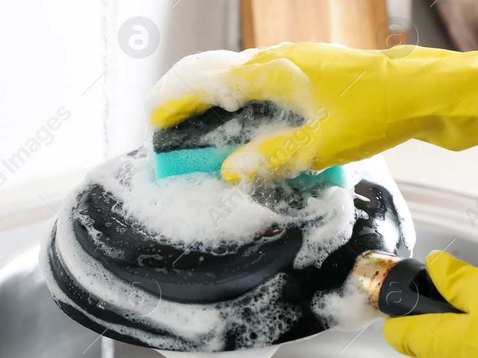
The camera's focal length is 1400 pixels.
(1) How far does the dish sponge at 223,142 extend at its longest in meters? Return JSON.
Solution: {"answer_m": 0.097}
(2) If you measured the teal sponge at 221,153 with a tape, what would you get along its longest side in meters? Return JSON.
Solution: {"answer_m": 0.096}
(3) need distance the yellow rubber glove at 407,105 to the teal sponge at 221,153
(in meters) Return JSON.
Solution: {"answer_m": 0.096}
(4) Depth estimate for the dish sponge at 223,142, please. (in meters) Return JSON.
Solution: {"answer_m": 0.701}
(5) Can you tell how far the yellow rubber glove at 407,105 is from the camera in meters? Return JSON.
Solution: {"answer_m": 0.698}
